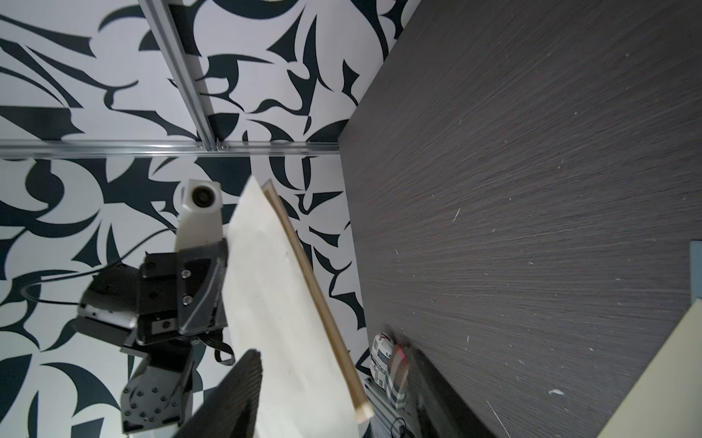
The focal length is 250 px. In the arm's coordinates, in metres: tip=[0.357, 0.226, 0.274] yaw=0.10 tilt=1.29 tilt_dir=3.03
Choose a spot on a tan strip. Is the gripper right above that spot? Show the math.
Tan strip: at (315, 288)
Where the gripper would land: right of the image
Offset right in the image ~ -0.034 m
Offset up in the image ~ 0.011 m
Image right, in the arm's axes = (cos(yaw), sin(yaw)) = (cos(0.10), sin(0.10)) = (0.995, 0.100)
Image up, in the arm's axes = (-sin(yaw), cos(yaw)) = (-0.100, 0.995)
Move = offset right * image right + offset up * image up = -0.034 * (0.995, 0.100) + 0.011 * (-0.100, 0.995) = (-0.035, 0.008) m
New position = tip + move = (0.357, 0.226) + (-0.035, 0.008) = (0.322, 0.234) m
Distance to move = sqrt((-0.035)**2 + 0.008**2) = 0.036 m
Lined up (within 0.02 m)? 0.036 >= 0.02, so no
